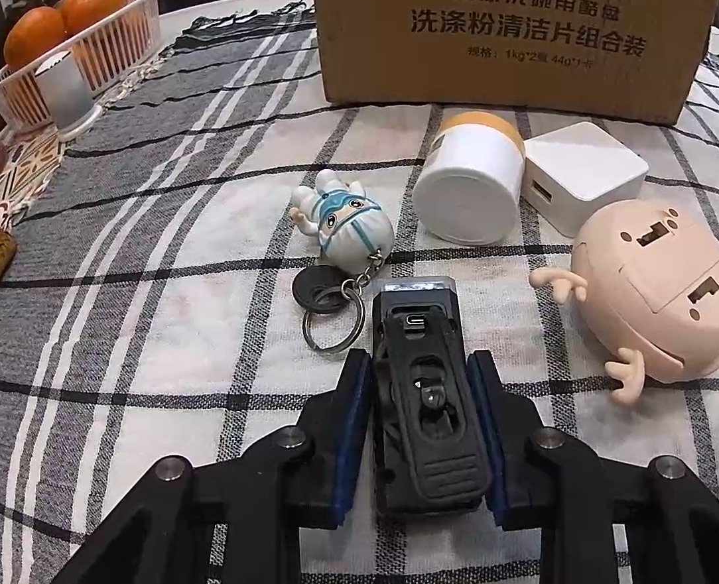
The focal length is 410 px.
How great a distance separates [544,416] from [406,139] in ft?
0.50

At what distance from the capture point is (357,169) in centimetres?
19.1

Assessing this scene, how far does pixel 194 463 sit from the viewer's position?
0.12m

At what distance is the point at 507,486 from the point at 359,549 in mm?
57

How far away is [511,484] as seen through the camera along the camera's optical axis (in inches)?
2.60

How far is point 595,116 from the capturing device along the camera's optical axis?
204 mm

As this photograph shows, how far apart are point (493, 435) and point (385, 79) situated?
198 mm

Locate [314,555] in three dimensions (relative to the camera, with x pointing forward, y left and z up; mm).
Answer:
(99, 15, -76)

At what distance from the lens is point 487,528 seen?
0.10 meters

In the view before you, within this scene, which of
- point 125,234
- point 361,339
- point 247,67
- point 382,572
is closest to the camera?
point 382,572

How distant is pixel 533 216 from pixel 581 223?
0.02 meters

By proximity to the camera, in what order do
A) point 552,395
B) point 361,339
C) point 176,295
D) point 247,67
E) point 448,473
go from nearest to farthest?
point 448,473
point 552,395
point 361,339
point 176,295
point 247,67

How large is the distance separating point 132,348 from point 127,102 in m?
0.26

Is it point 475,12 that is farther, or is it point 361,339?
point 475,12

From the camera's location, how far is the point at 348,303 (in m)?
0.15

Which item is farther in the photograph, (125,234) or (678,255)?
(125,234)

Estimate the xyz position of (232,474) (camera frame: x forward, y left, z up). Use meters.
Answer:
(0.075, 0.027, -0.037)

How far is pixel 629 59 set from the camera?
0.532 ft

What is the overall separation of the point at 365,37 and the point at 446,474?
205 millimetres

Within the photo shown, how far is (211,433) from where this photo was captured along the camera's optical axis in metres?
0.12

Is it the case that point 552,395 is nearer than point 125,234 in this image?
Yes

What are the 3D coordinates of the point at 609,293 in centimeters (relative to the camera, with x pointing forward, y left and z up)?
(10.1, -7.1, -0.1)

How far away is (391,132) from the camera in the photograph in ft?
0.68
